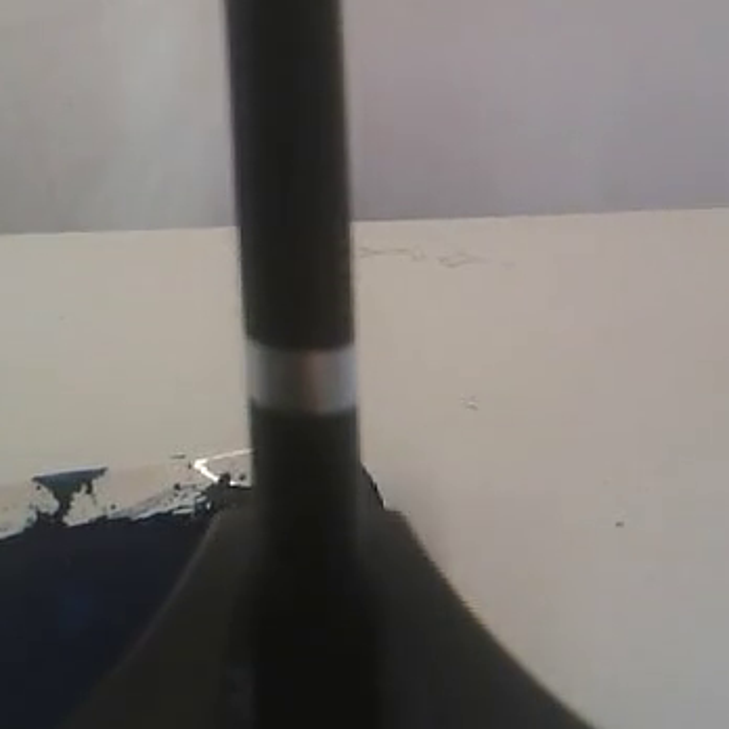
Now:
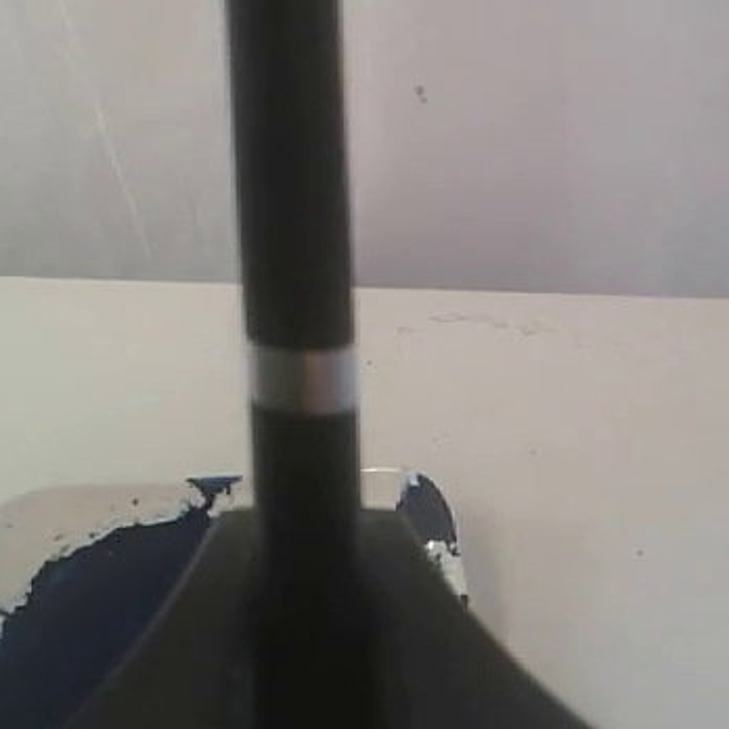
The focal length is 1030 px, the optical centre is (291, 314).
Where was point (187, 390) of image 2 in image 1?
[35, 365]
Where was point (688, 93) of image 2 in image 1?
out of view
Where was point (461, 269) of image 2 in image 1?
[364, 200]
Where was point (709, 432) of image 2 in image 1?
[682, 367]
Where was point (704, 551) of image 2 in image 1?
[700, 516]
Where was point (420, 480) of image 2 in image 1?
hidden
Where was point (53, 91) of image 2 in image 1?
out of view
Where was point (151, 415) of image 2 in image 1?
out of view
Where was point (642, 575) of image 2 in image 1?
[626, 553]
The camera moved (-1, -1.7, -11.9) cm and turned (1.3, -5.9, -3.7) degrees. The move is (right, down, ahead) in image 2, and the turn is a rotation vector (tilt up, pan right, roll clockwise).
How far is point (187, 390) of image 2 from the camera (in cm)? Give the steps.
Same point in image 1: (35, 365)
Lens distortion: small
Corrected for the turn = (35, 365) rotated by (-1.3, 5.9, 3.7) degrees = (141, 374)
Disparity in x = 141 - 187 = -46 px
Pixels from centre = 141 - 291 = -150 px
Depth = (focal length · move right - pixels from centre · move ahead) / disparity = (1030 · (-1) - (-150) · (-11.9)) / (-46) = (-1030 - 1785) / (-46) = -2815 / (-46) = 61.2 cm
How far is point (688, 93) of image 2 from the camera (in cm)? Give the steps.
Same point in image 1: out of view, so can't triangulate
Estimated depth ≈ 60.0 cm
